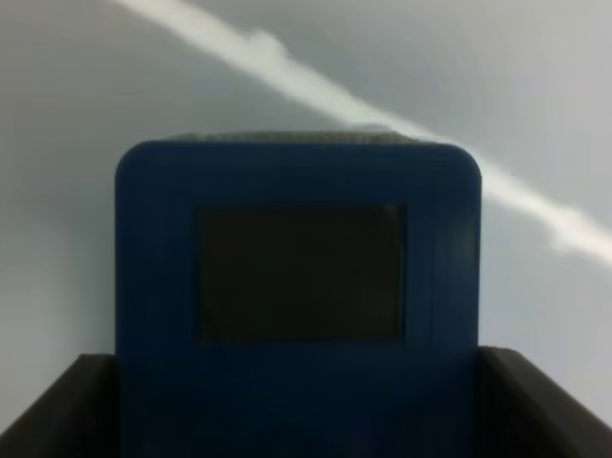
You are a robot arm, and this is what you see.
### Camera-to-spot at pixel [465, 306] range? Tell me briefly.
I'd estimate 11.3 centimetres.

### Find the distance between the spot at pixel [389, 398] and the camera. Tell me briefly.
The camera is 11.2 centimetres from the spot at pixel [389, 398].

### distance camera the spot at pixel [528, 120]
Tell me briefly.
The depth is 17.6 centimetres.

### camera to the spot at pixel [172, 355] distance pls
Tell me briefly.
I'd say 10.9 centimetres.

### what is distance between the spot at pixel [528, 120] and the spot at pixel [465, 306]
Tell me briefly.
About 7.8 centimetres.

### The spot at pixel [196, 310] is how far from the camera? Tell me briefly.
It's about 11.0 centimetres away.

### Where along the depth axis is the spot at pixel [608, 209], counting from the camera? Tell me briefly.
I'd say 17.9 centimetres.

